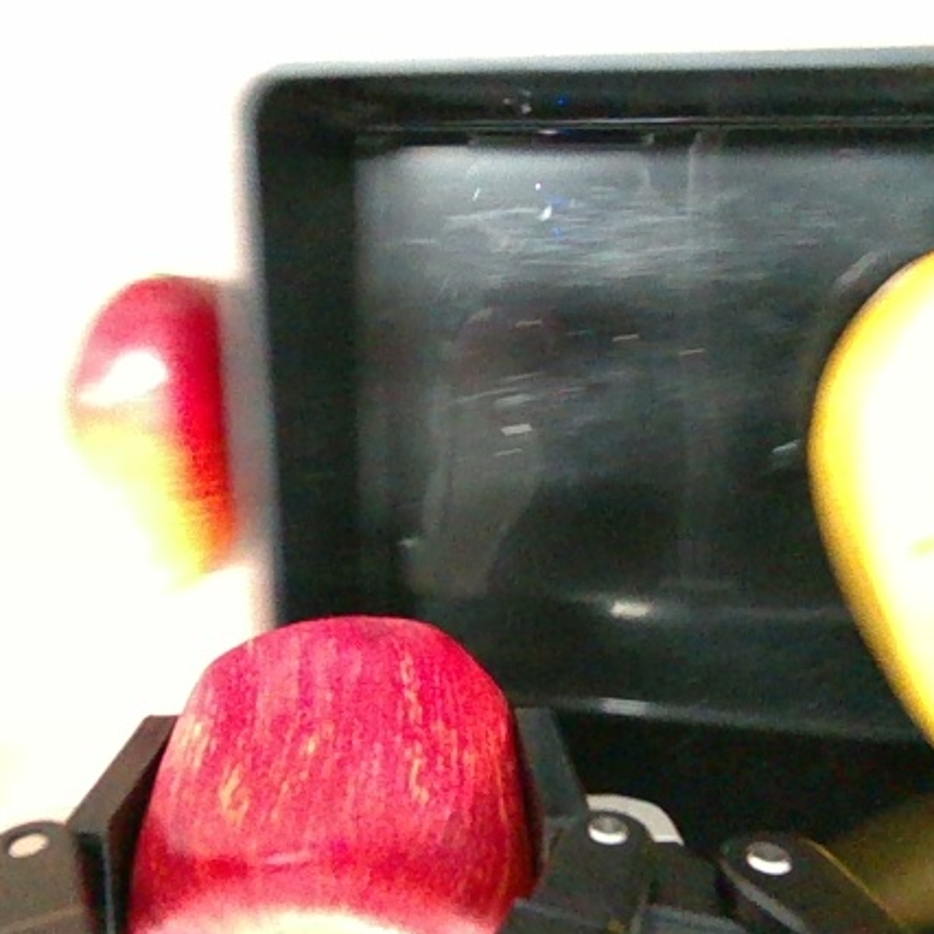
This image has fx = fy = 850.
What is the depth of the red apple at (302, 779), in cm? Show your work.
Actual size ~ 5.6 cm
Edge pixels: (157, 781), (524, 778)
Apparent size = sqrt((524 - 157)**2 + (781 - 778)**2) = 367 px
Depth = focal length * actual size / apparent size = 850 * 5.6 / 367 = 13.0 cm
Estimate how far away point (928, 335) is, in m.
0.24
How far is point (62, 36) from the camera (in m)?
0.30
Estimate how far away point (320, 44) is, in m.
0.28
